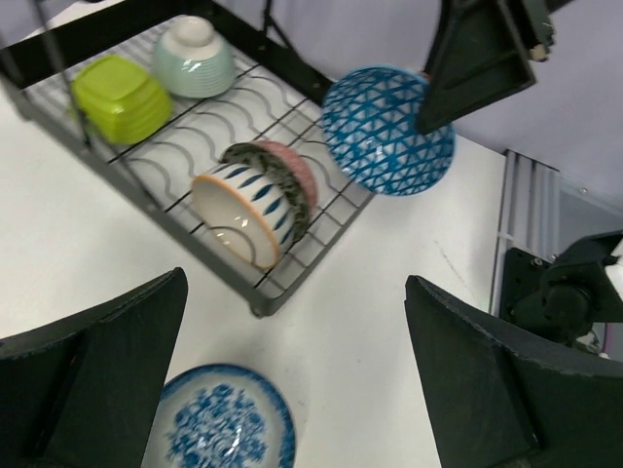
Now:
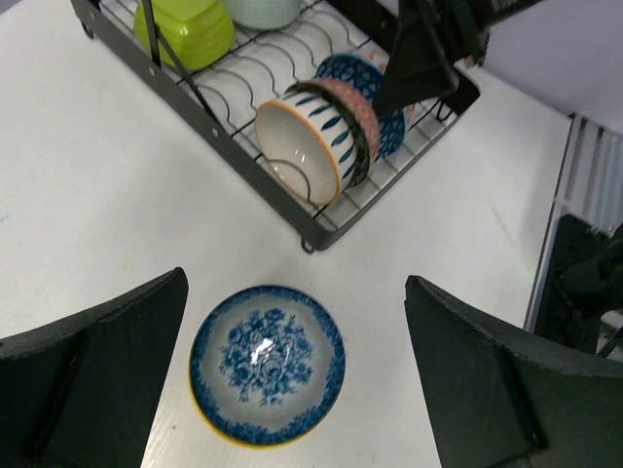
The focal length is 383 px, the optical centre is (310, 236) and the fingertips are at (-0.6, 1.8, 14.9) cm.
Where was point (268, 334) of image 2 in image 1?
[218, 412]
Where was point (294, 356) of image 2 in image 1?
[247, 432]
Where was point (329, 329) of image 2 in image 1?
[277, 402]
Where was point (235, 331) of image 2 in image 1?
[181, 414]
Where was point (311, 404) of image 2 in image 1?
out of view
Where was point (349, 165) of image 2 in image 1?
[287, 229]
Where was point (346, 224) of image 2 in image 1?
[293, 285]
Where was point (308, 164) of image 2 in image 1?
[250, 228]
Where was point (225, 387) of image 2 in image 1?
out of view
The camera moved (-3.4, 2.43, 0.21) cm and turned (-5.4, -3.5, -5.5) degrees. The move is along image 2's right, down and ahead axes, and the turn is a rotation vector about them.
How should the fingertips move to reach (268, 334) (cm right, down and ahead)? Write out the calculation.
Match in image 1: (218, 412)
Lens distortion: small
Corrected for the turn = (218, 412) rotated by (5.4, 3.5, 5.5) degrees = (231, 360)
Disparity in x = 231 - 268 = -37 px
Pixels from centre = 231 - 310 = -79 px
Depth = (focal length * move right - pixels from centre * move ahead) / disparity = (383 * (-3.4) - (-79) * 0.21) / (-37) = (-1302.2 - (-16.59)) / (-37) = -1285.61 / (-37) = 34.7 cm
Right of the camera = (x - centre x) * depth / focal length = (268 - 310) * 34.7 / 383 = -3.8 cm
Down from the camera = (y - centre y) * depth / focal length = (334 - 236) * 34.7 / 383 = 8.9 cm
Offset = (right, down, depth) - fingertips = (-3.8, 8.9, 34.7) - (-0.6, 1.8, 14.9) = (-3.2, 7.1, 19.8) cm
If I closed now, would that point be between the fingertips? no
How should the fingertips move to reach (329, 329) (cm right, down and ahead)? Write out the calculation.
Match in image 1: (277, 402)
Lens distortion: small
Corrected for the turn = (277, 402) rotated by (5.4, 3.5, 5.5) degrees = (288, 357)
Disparity in x = 288 - 329 = -41 px
Pixels from centre = 288 - 310 = -22 px
Depth = (focal length * move right - pixels from centre * move ahead) / disparity = (383 * (-3.4) - (-22) * 0.21) / (-41) = (-1302.2 - (-4.62)) / (-41) = -1297.58 / (-41) = 31.6 cm
Right of the camera = (x - centre x) * depth / focal length = (329 - 310) * 31.6 / 383 = 1.6 cm
Down from the camera = (y - centre y) * depth / focal length = (329 - 236) * 31.6 / 383 = 7.7 cm
Offset = (right, down, depth) - fingertips = (1.6, 7.7, 31.6) - (-0.6, 1.8, 14.9) = (2.2, 5.9, 16.7) cm
If I closed now, would that point be between the fingertips? no
